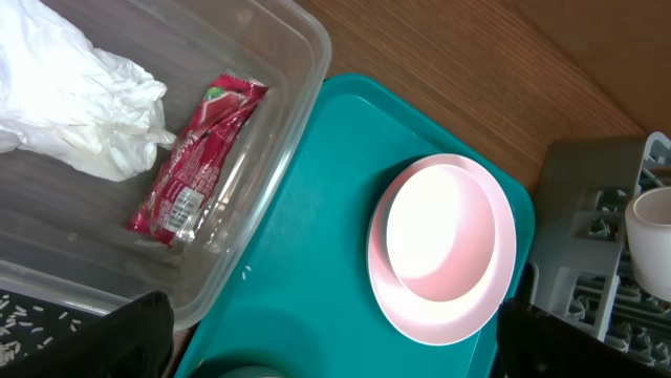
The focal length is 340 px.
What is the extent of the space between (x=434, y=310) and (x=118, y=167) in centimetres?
30.5

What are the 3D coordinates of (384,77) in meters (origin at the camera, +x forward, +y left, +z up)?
(0.337, -0.047, 0.112)

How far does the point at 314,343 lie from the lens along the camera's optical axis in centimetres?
29.9

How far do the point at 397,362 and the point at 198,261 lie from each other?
0.706 feet

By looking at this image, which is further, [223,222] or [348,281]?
[348,281]

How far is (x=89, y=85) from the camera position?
0.205m

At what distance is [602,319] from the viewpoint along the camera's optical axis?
30.7 cm

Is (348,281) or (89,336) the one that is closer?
(89,336)

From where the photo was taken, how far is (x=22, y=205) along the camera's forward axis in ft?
0.724

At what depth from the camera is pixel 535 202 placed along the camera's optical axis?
41.5 centimetres

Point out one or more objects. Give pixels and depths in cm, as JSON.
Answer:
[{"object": "white tissue", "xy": [73, 105], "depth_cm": 20.3}, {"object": "red wrapper", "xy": [194, 158], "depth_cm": 24.4}]

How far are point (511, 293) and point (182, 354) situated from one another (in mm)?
335

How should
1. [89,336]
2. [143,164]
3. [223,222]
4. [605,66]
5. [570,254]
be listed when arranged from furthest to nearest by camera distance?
1. [605,66]
2. [570,254]
3. [223,222]
4. [143,164]
5. [89,336]

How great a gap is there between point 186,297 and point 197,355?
4.39 inches

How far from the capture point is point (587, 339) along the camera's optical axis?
0.068m

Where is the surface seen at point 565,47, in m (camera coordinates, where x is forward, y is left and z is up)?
(0.444, -0.302, 0.188)

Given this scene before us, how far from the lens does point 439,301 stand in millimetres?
298

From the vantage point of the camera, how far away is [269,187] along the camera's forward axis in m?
0.185
